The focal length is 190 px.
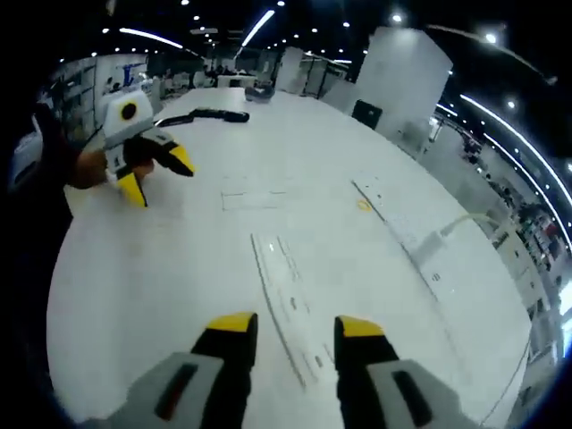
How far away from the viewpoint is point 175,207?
0.720ft

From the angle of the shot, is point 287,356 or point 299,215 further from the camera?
point 299,215

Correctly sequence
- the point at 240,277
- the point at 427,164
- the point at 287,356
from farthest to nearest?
the point at 427,164
the point at 240,277
the point at 287,356

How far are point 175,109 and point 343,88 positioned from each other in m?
1.540

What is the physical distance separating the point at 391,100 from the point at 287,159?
8.700 feet

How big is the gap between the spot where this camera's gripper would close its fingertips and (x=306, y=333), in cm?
4.3

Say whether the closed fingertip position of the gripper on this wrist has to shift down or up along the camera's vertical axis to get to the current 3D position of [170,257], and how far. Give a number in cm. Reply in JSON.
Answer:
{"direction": "up", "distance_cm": 2.4}

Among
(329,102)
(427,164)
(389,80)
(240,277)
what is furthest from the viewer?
(389,80)

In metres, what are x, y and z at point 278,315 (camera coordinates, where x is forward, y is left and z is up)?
(0.157, 0.013, -0.079)

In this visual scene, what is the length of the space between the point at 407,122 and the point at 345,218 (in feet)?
8.138

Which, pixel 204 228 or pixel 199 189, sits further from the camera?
pixel 199 189

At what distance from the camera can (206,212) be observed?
226 mm

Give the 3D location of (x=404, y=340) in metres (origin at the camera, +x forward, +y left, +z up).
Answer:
(0.152, -0.121, -0.121)

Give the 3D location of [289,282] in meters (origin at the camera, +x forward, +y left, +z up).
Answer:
(0.182, 0.004, -0.054)

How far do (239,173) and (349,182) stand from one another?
0.213m

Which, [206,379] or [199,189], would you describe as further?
[199,189]

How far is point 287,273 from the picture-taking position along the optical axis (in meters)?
0.189

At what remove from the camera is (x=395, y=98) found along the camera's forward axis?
184.6cm

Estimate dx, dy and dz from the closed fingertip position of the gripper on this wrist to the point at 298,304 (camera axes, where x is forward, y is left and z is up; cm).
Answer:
(3.8, 0.6, -1.5)

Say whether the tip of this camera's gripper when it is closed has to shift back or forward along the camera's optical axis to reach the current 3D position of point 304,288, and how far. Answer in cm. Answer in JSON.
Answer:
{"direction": "forward", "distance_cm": 5.5}

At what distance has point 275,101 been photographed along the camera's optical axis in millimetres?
842

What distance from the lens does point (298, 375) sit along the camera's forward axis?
0.397 feet

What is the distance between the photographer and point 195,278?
164 millimetres

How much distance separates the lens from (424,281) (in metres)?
0.219

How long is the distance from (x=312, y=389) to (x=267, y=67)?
239.76 inches

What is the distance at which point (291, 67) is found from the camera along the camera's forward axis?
3.964m

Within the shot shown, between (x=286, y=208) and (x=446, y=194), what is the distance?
25.12 inches
